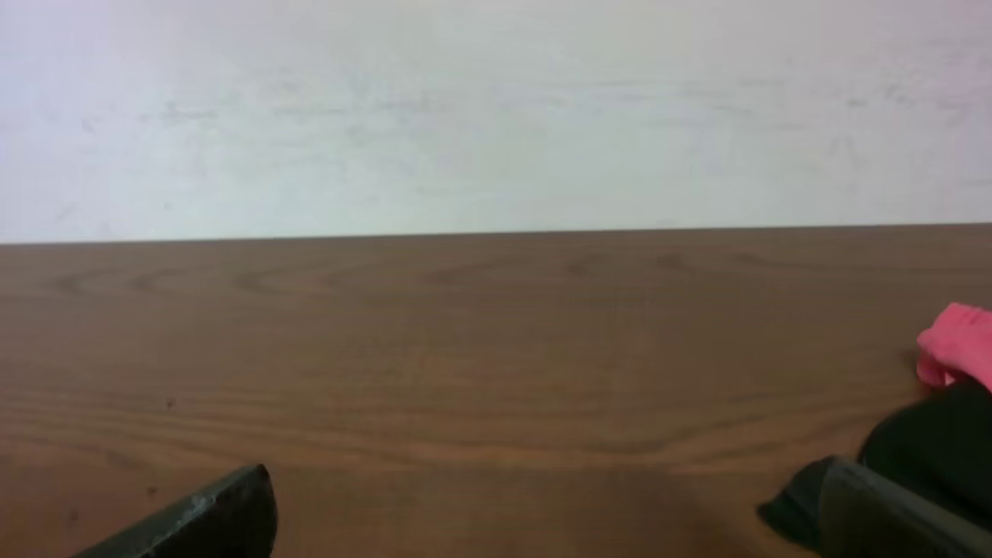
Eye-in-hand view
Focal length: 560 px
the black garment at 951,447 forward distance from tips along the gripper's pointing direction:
6.5 inches
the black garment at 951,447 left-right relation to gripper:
right
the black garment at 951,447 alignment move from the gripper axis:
8.6 inches to the right and 4.7 inches down
